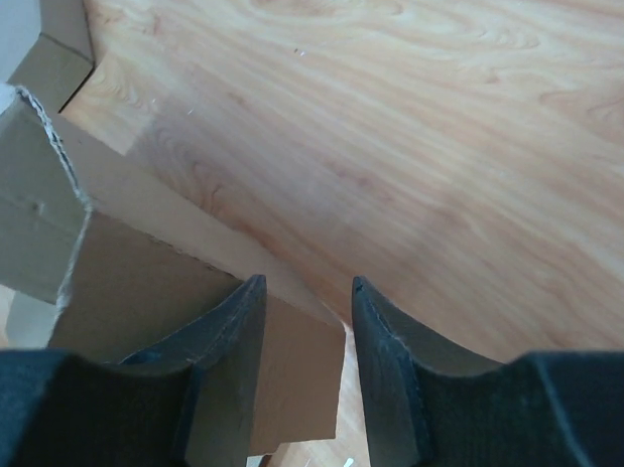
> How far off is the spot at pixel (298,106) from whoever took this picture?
0.299 meters.
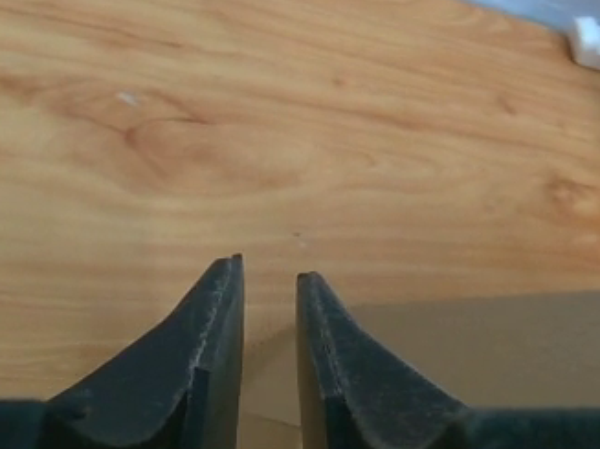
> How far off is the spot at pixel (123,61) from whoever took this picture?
0.349 meters.
